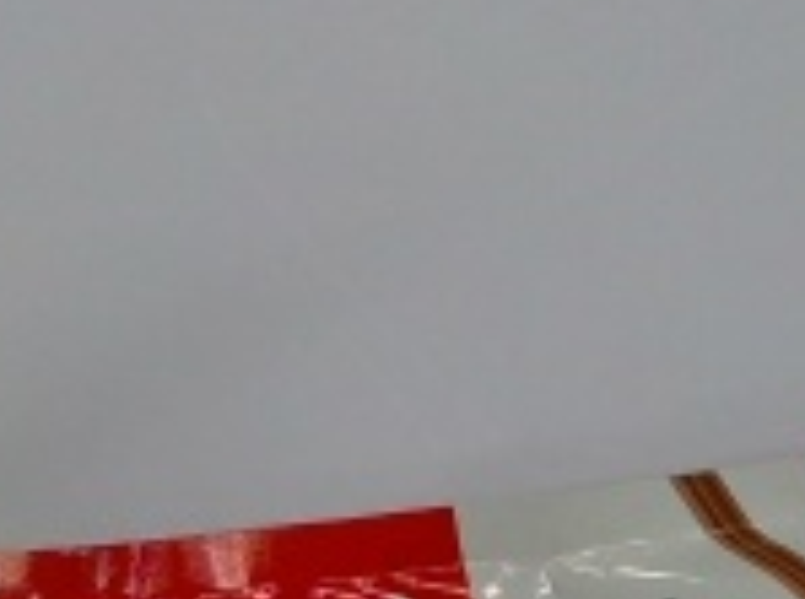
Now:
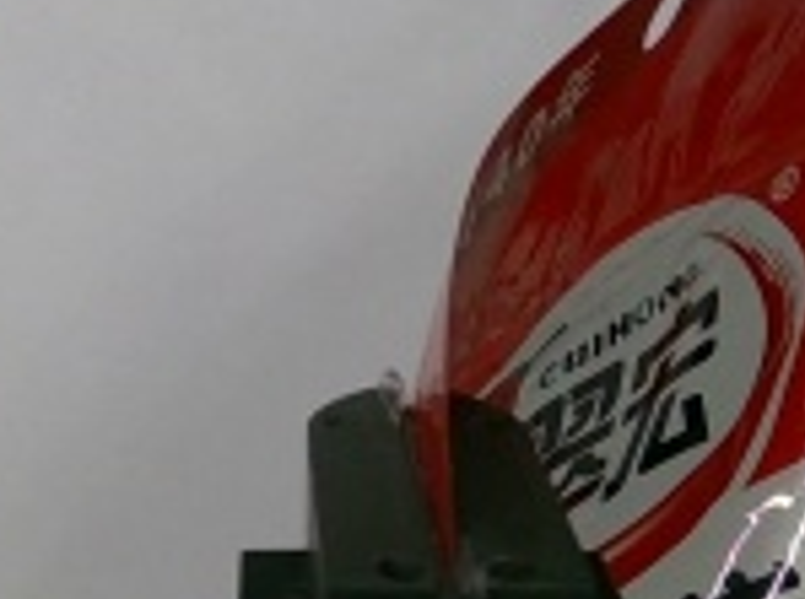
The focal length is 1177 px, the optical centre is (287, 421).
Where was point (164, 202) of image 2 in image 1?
out of view
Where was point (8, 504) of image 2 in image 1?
[256, 42]
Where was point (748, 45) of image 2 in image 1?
out of view
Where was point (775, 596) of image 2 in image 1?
out of view
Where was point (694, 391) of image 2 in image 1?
out of view
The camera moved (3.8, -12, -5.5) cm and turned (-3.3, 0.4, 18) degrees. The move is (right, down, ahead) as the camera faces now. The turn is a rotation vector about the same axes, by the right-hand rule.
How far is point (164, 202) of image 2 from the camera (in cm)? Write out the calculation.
Match in image 1: out of view, so can't triangulate
Depth: about 37.1 cm
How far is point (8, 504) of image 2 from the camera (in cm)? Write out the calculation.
Match in image 1: (256, 42)
Lens distortion: small
Corrected for the turn = (256, 42) rotated by (3.3, -0.4, -18) degrees = (119, -3)
Shift in y = -3 - 504 = -507 px
Pixels from centre = -3 - 421 = -424 px
Depth = (focal length * move down - pixels from centre * move ahead) / shift = (1177 * (-12) - (-424) * (-5.5)) / (-507) = (-14124 - 2332) / (-507) = -16456 / (-507) = 32.5 cm
